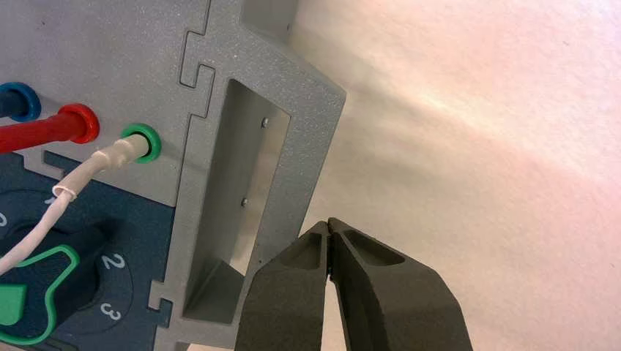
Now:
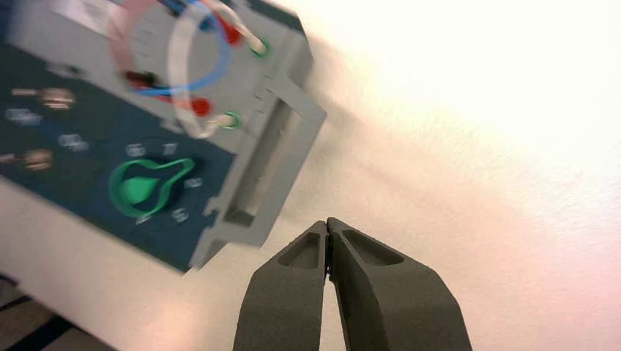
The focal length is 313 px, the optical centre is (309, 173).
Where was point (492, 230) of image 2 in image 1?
[587, 225]
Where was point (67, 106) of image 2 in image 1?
out of view
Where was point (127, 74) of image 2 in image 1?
out of view
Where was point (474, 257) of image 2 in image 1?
[555, 265]
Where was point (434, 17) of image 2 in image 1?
out of view
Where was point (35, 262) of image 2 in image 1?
out of view
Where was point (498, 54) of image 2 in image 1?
out of view
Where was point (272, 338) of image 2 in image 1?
on the gripper
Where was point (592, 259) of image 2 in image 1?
out of view
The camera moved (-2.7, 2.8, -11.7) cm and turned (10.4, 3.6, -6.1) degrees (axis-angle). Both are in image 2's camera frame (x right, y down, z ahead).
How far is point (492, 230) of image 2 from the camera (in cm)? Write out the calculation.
Same point in image 1: (587, 225)
Lens distortion: small
Corrected for the turn = (587, 225) rotated by (-10.4, -3.6, 6.1) degrees = (558, 310)
Parallax in y = 310 − 230 = 80 px
Pixels from centre = 310 − 173 = 137 px
Depth = (focal length × move down − pixels from centre × move ahead) / parallax = (313 × 2.8 − 137 × (-11.7)) / 80 = (876.4 − (-1602.9)) / 80 = 2479.3 / 80 = 31.0 cm
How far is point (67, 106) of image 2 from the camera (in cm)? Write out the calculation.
Same point in image 1: out of view, so can't triangulate
Estimated depth ≈ 24.5 cm
